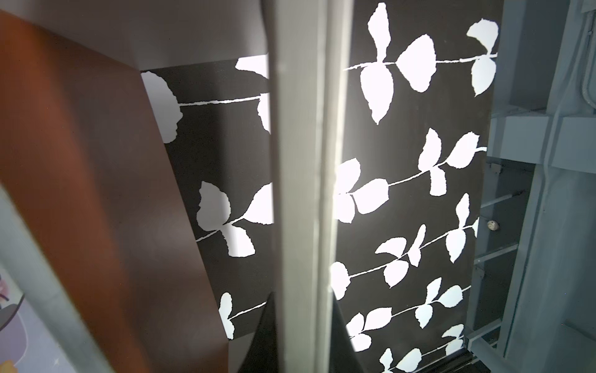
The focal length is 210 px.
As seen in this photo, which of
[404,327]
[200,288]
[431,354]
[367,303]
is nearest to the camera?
[200,288]

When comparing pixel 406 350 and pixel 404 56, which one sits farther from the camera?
pixel 406 350

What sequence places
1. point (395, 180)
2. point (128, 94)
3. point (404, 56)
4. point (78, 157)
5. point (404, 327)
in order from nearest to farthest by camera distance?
point (78, 157) → point (128, 94) → point (404, 56) → point (395, 180) → point (404, 327)

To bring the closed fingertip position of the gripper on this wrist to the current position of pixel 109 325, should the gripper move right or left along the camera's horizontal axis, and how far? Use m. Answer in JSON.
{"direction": "left", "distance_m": 0.077}

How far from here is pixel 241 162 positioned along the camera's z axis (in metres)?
0.385

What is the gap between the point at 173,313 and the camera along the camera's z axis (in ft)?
0.476

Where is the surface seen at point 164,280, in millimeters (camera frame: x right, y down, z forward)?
(-88, 64, 144)

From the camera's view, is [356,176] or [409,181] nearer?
[356,176]

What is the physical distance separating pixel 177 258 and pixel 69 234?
0.335 ft

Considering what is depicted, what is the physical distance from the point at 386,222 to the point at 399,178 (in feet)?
0.341

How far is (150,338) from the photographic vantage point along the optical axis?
0.114 meters

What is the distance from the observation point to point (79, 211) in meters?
0.086

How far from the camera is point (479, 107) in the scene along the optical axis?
494mm

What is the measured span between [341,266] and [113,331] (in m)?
0.476

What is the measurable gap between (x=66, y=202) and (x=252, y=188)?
12.67 inches

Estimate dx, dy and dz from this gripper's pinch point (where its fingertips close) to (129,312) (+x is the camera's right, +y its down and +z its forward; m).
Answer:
(-0.080, 0.010, 0.007)

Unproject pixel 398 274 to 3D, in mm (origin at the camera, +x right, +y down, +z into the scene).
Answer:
(283, 236, 562)

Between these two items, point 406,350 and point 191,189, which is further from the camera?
point 406,350

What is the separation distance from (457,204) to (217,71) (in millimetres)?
642

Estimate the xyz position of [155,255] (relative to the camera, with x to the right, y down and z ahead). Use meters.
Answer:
(-0.091, 0.047, 0.139)

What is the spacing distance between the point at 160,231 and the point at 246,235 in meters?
0.281

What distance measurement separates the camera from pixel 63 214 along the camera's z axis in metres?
0.079

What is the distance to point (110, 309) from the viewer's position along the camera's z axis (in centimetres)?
9.1

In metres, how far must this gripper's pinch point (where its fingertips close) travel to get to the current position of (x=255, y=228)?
0.342

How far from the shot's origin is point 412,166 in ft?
1.585

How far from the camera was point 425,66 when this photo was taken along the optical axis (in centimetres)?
43.0

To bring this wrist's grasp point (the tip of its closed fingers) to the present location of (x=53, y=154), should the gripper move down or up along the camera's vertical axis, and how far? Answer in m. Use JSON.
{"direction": "up", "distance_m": 0.060}
